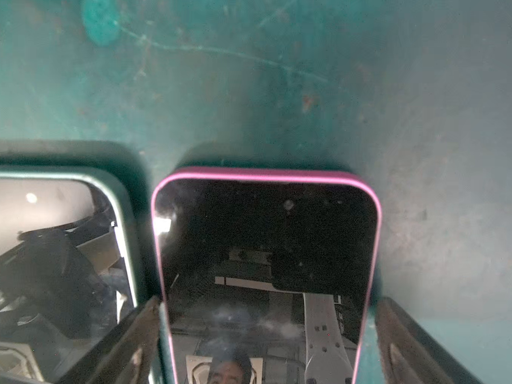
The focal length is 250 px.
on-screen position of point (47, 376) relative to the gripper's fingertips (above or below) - Below.
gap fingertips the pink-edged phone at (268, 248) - 2.7 centimetres.
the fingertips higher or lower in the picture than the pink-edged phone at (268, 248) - Lower.
